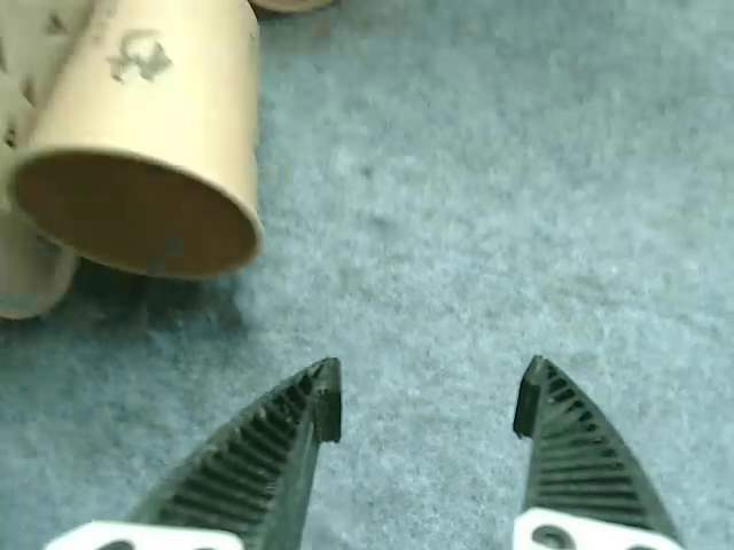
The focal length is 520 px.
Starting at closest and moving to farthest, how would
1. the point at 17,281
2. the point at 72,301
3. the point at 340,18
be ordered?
the point at 17,281 → the point at 72,301 → the point at 340,18

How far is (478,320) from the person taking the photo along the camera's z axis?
7.88 inches

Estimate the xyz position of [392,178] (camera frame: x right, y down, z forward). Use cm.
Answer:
(0.5, -4.1, 21.4)

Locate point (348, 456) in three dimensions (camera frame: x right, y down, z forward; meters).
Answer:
(-0.011, 0.063, 0.182)

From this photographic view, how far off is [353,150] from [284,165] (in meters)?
0.029

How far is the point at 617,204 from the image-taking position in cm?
22.1

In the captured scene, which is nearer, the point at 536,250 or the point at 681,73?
the point at 536,250

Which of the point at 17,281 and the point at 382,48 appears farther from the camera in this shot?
the point at 382,48

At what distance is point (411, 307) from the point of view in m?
0.199

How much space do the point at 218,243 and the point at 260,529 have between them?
0.394ft

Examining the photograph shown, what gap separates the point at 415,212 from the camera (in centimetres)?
21.0

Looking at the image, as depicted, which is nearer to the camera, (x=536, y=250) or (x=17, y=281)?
(x=17, y=281)

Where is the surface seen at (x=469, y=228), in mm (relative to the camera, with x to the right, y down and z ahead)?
(37, -19, 211)

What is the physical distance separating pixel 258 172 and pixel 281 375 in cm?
8.2

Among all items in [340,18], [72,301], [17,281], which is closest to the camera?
[17,281]

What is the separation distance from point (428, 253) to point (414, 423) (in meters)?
0.065

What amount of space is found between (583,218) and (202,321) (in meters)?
0.158

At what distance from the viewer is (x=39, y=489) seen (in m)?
0.168

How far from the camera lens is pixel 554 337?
20.2 centimetres

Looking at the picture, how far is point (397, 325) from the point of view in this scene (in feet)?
0.643

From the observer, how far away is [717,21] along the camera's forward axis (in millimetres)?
259

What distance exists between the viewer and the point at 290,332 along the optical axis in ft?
0.626

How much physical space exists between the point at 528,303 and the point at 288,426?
0.428 ft
